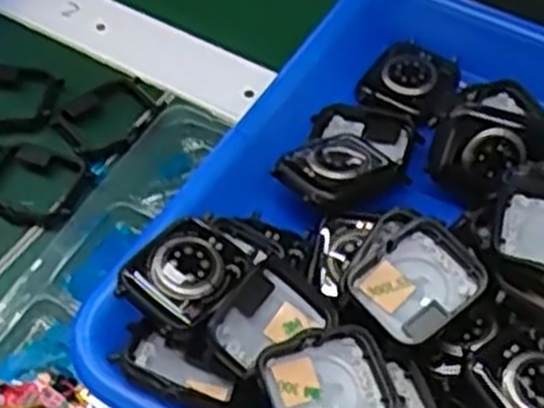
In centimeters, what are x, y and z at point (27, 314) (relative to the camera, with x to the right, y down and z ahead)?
(-9.5, 4.3, 33.9)

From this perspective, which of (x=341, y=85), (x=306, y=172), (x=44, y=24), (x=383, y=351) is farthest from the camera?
(x=44, y=24)

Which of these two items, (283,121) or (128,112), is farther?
(128,112)

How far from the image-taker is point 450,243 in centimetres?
31.7

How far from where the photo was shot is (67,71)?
43.1 cm

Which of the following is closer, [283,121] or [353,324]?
[353,324]

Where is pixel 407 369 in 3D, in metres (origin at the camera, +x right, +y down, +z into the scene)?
(0.045, 0.056, 0.299)

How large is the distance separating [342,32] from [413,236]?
0.12 metres

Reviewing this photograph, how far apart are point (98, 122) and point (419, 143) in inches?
5.70

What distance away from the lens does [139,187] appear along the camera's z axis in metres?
0.38

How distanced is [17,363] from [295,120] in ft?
0.49

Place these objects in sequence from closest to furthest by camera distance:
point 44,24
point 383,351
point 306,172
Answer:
1. point 383,351
2. point 306,172
3. point 44,24

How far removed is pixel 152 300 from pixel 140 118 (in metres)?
0.13

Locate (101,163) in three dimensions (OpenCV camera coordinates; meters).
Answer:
(-0.076, -0.018, 0.396)

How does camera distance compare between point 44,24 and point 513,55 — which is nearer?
point 513,55

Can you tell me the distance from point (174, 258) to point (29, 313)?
0.07 m

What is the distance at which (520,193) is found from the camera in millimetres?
324

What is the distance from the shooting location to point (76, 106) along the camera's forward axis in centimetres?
41.1

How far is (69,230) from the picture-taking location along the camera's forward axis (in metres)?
0.36

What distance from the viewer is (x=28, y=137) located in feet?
1.32

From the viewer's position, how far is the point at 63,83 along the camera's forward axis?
1.393ft

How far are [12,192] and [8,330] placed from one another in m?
0.07

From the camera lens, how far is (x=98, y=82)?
434mm
